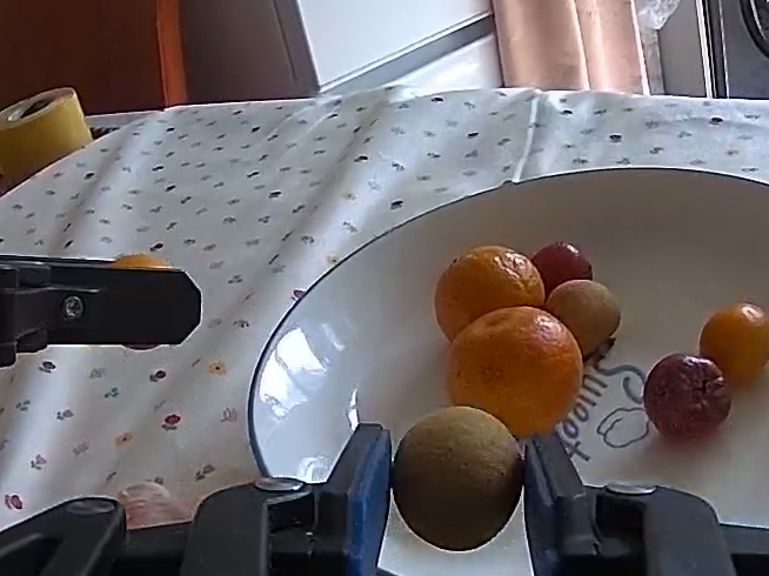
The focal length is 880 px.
Looking at the image, the small orange fruit at [512, 364] is positioned relative to the white bowl at [682, 242] in this vertical direction: down.
The vertical direction in the picture that takes the white bowl at [682, 242] to the dark red wrinkled fruit at [688, 396] is down.
In the frame, the white bowl at [682, 242] relative to the small orange fruit at [512, 364] is on the right.
With the dark red wrinkled fruit at [688, 396] as the reference, the small orange fruit at [512, 364] lies to the left in the picture.
